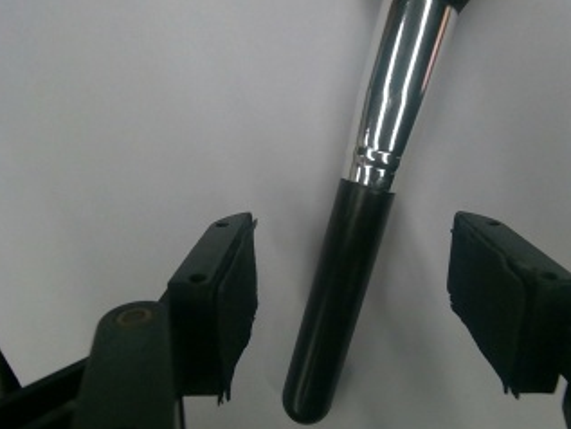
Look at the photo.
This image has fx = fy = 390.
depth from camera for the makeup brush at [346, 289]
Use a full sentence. Looking through the camera, the makeup brush at [346, 289] is about 11.4 cm away.
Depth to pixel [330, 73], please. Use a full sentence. Seen from the camera, pixel [330, 73] lies at a depth of 12.0 cm.
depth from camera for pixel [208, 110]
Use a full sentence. Seen from the camera, pixel [208, 110] lies at a depth of 12.7 cm.
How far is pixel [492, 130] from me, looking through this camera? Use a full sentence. The estimated depth of pixel [492, 130] from the camera is 11.6 cm.
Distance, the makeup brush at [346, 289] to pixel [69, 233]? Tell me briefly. Straight-line distance, the makeup brush at [346, 289] to pixel [69, 233]: 9.6 cm.
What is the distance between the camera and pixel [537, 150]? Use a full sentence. From the viewpoint of this photo, pixel [537, 150] is 11.5 cm away.
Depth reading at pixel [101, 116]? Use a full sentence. From the viewpoint of this photo, pixel [101, 116] is 13.2 cm away.
